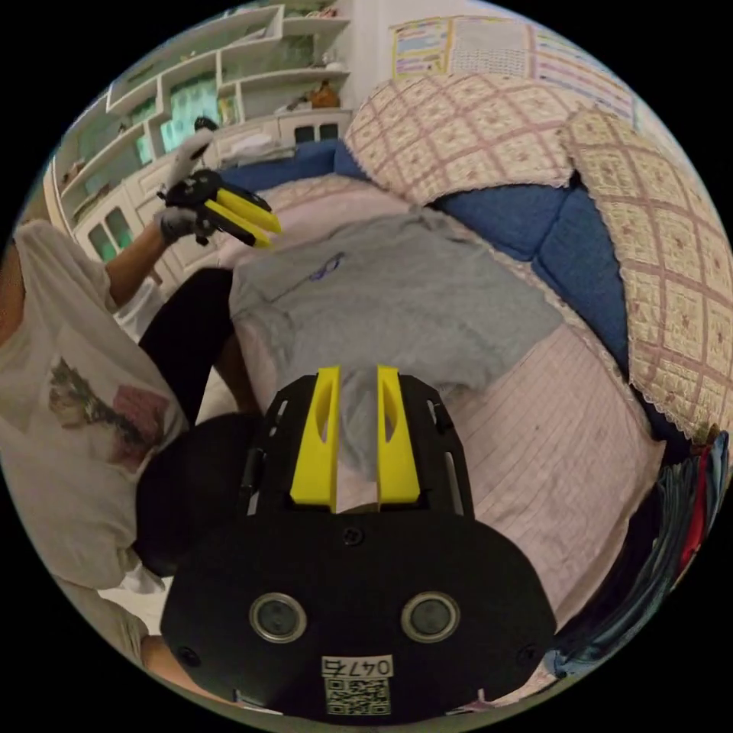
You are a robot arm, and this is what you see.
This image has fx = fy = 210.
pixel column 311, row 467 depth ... 68 millimeters
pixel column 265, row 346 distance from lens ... 332 millimeters
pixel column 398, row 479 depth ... 66 millimeters
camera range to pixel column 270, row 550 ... 39 millimeters
